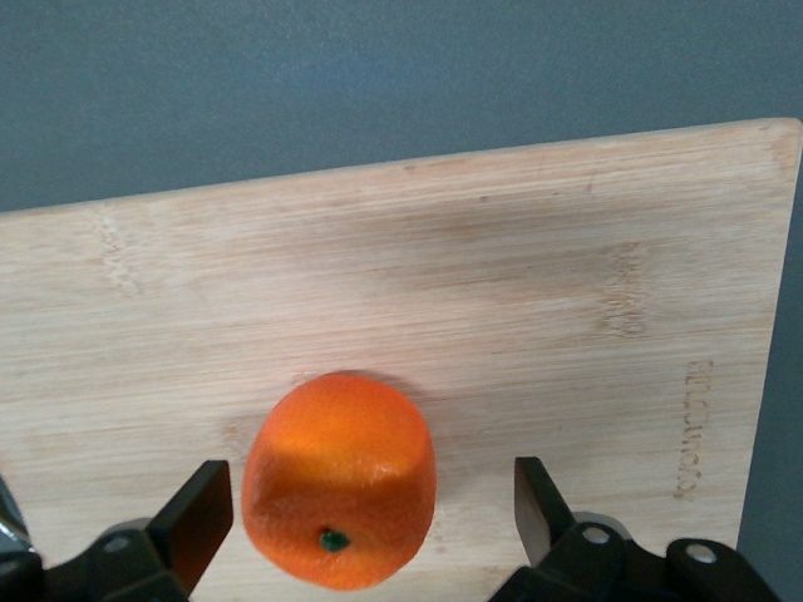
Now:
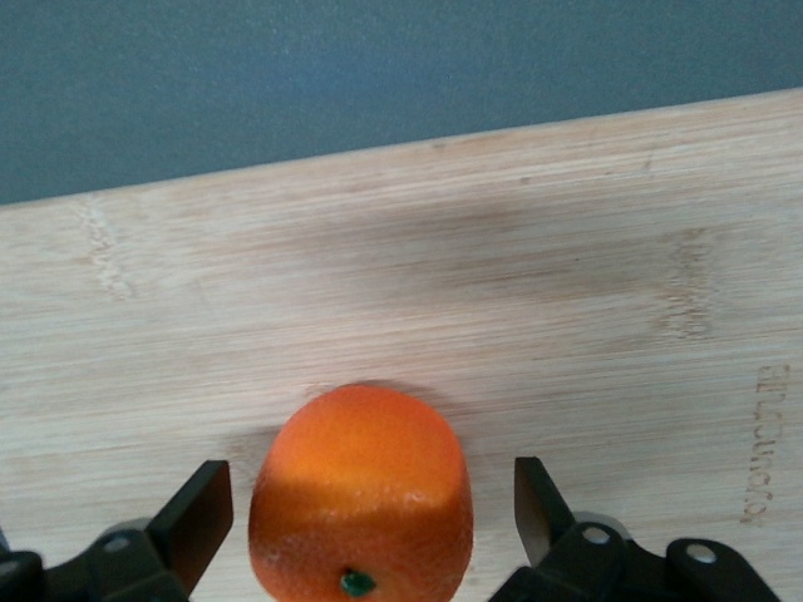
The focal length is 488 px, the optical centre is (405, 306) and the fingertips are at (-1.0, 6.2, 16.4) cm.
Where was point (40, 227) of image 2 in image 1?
[58, 231]
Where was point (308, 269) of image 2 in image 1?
[295, 271]
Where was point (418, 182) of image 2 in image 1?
[392, 198]
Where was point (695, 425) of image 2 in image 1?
[634, 412]
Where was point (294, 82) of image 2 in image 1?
[284, 106]
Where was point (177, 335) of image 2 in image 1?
[178, 328]
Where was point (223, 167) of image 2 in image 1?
[221, 180]
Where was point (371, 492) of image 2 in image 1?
[345, 463]
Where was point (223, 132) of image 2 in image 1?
[221, 149]
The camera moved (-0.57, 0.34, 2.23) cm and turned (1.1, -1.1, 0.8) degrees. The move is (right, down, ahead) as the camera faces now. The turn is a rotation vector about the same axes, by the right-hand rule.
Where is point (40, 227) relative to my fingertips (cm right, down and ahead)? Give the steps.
Match in image 1: (58, 231)
Lens distortion: small
Without the rotation = (58, 231) rotated by (-1.1, 1.1, -0.8) degrees = (72, 246)
Shift in x = 72 - 40 = 32 px
Pixels from centre = 72 - 405 = -333 px
Depth = (focal length * move right - pixels from centre * move ahead) / shift = (488 * (-0.57) - (-333) * 2.23) / 32 = (-278.16 - (-742.59)) / 32 = 464.43 / 32 = 14.5 cm
Right of the camera: about -11.0 cm
Down from the camera: about -2.4 cm
Offset = (right, down, depth) - fingertips = (-11.0, -2.4, 14.5) - (-1.0, 6.2, 16.4) = (-10.0, -8.6, -1.9) cm
Between the fingers? no
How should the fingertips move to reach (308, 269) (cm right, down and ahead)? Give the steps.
Match in image 1: (295, 271)
Lens distortion: small, but the shift is too small to rely on once the turn is undone
Depth: about 15.5 cm
Right of the camera = (x - centre x) * depth / focal length = (308 - 405) * 15.5 / 488 = -3.1 cm
Down from the camera = (y - centre y) * depth / focal length = (269 - 306) * 15.5 / 488 = -1.2 cm
Offset = (right, down, depth) - fingertips = (-3.1, -1.2, 15.5) - (-1.0, 6.2, 16.4) = (-2.1, -7.4, -0.9) cm
Between the fingers? no
